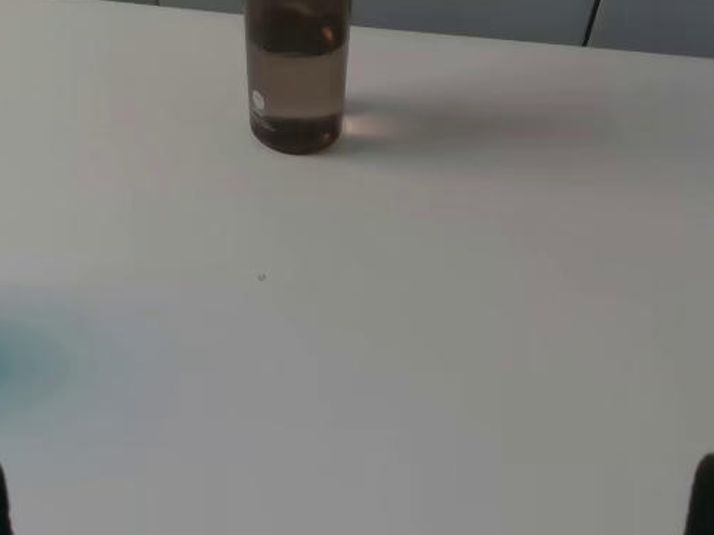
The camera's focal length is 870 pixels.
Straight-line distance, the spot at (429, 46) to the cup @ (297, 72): 6.5 in.
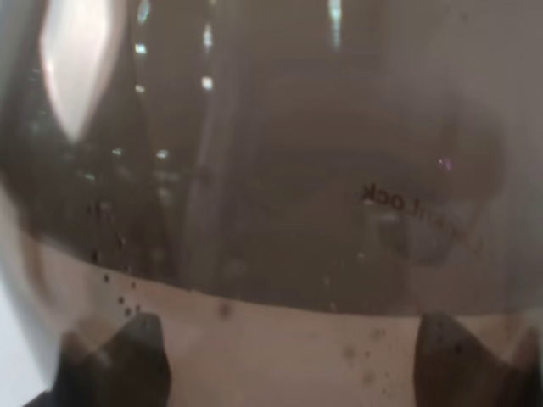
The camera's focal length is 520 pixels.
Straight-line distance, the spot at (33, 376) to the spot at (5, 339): 1.1 in.
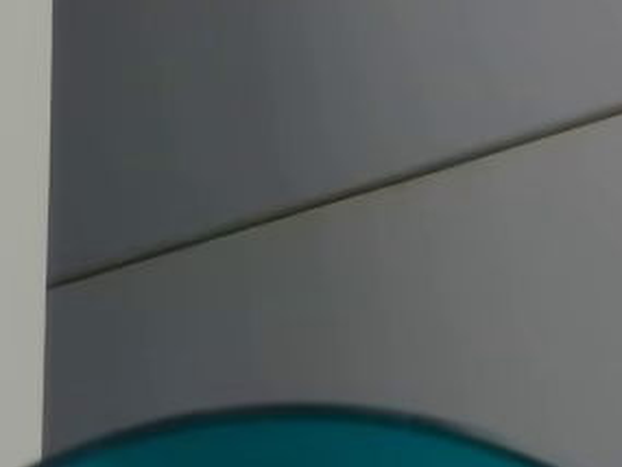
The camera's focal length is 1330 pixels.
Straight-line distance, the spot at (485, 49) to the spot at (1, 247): 6.7 in.
